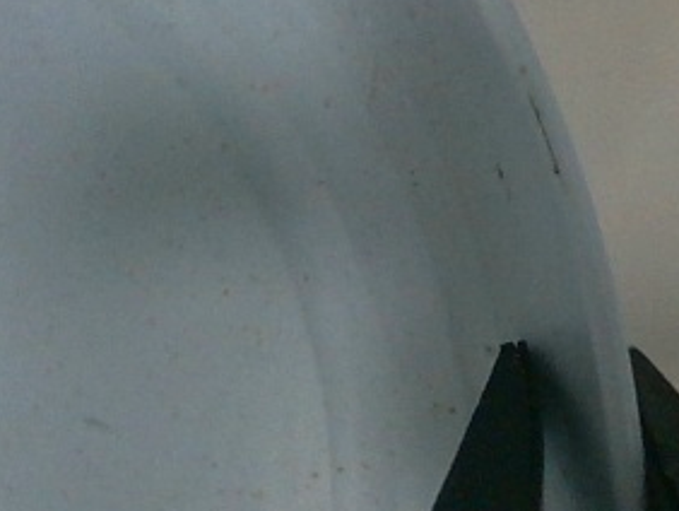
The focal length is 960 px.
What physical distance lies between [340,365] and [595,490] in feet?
0.120

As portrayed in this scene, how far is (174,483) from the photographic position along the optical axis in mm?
117

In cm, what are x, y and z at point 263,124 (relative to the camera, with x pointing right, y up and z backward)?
(-0.8, 1.5, -10.9)

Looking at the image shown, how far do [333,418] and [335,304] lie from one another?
0.013 metres

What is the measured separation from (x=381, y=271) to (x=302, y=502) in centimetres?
2.9

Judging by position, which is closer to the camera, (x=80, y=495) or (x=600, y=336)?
(x=600, y=336)

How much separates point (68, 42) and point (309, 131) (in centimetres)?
3.0

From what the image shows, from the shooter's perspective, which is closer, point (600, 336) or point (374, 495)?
point (600, 336)

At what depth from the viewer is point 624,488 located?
0.082 meters

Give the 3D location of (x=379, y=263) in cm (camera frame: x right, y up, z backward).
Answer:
(0.5, -0.1, -10.9)

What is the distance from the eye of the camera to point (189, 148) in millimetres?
111

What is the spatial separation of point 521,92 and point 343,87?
2.0cm

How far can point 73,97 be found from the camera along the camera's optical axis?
4.43 inches

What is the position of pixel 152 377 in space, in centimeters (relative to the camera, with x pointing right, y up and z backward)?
(-2.1, -1.4, -11.6)

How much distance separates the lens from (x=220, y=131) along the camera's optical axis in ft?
0.363

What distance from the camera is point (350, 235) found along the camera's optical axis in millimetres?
109

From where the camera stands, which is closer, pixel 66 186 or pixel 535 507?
pixel 535 507

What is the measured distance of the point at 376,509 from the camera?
11.4 cm

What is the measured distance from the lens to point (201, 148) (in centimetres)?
11.1

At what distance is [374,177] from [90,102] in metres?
0.034

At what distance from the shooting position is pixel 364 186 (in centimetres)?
10.8
